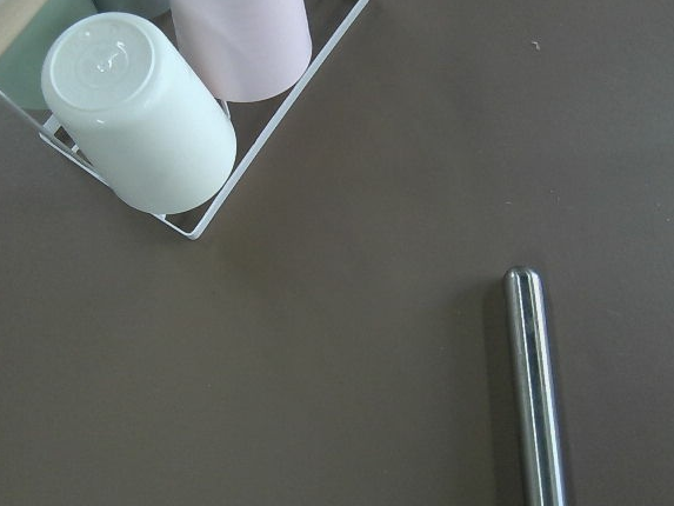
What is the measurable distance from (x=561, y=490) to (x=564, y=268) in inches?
5.55

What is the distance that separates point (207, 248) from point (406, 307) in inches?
5.56

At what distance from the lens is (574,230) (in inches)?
15.08

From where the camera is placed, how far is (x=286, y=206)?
380mm

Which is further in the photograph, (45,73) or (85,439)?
(85,439)

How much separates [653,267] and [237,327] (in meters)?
0.287

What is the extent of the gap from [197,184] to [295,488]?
0.204m

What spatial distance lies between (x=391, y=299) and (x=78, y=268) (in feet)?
0.701

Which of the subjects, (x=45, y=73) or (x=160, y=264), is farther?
(x=160, y=264)

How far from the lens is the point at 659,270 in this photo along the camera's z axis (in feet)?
1.247

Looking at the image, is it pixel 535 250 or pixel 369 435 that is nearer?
pixel 369 435

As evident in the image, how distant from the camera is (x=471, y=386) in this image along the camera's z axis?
1.192 ft

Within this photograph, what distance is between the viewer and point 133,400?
1.167ft

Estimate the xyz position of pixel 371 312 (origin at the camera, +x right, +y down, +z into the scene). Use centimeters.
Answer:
(2.3, 4.0, 37.0)

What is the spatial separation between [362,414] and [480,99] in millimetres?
237

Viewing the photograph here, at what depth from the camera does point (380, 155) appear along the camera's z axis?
0.388 meters

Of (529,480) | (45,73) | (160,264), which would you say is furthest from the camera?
(160,264)

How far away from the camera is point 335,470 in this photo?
352mm

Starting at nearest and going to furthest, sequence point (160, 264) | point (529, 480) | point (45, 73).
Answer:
point (45, 73) → point (529, 480) → point (160, 264)

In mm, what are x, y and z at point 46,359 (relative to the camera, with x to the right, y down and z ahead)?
(-192, 70, 358)

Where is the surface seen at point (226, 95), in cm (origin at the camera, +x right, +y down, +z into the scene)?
(-6.0, -8.6, 29.6)

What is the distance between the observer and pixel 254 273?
0.372 meters

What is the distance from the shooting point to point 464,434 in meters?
0.358
